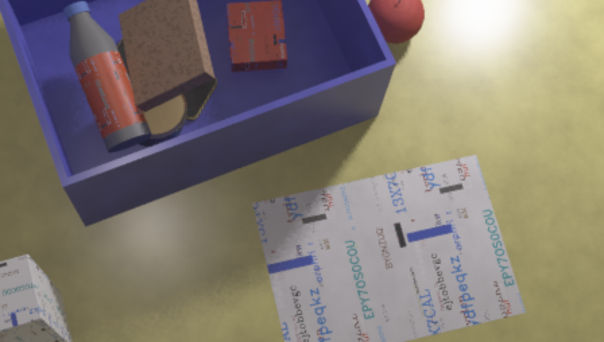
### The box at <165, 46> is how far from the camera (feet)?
4.0ft

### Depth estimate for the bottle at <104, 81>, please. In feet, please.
3.9ft

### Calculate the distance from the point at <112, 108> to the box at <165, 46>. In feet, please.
0.3ft

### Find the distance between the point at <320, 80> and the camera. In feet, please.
4.4ft

